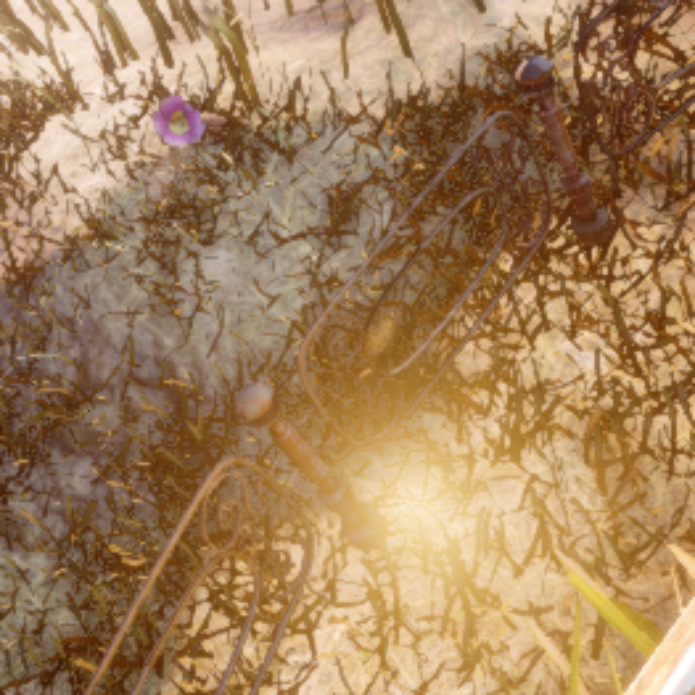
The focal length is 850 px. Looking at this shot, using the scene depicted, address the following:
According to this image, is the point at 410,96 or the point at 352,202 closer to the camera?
the point at 352,202

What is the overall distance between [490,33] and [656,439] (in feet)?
10.6

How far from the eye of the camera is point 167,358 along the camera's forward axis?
17.5 ft

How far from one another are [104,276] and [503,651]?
339 cm

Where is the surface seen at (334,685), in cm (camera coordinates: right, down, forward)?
(-8, 152, 403)

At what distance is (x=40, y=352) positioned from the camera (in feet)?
17.9

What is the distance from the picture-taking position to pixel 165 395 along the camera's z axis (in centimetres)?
526

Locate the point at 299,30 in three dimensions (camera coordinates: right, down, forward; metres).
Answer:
(-0.40, -2.59, 6.63)

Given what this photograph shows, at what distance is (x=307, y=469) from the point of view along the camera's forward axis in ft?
11.8

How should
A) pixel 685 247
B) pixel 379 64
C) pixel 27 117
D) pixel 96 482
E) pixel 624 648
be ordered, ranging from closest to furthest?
pixel 624 648 → pixel 685 247 → pixel 96 482 → pixel 379 64 → pixel 27 117

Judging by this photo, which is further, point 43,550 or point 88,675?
point 43,550

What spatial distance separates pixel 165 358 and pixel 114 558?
1255 millimetres

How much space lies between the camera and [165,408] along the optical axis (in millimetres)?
5226

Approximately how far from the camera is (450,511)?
14.1ft

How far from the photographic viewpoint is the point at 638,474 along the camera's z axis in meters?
3.85

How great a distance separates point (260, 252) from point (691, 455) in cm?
292

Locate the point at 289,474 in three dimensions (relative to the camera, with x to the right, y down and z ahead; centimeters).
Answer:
(-34, 69, 482)

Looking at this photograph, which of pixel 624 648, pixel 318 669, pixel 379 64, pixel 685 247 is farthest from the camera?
pixel 379 64

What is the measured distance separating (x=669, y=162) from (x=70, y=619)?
4067mm

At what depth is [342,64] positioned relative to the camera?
243 inches

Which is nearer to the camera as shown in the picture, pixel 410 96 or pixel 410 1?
pixel 410 96

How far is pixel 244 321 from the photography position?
5.39 meters

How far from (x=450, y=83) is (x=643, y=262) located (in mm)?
2034
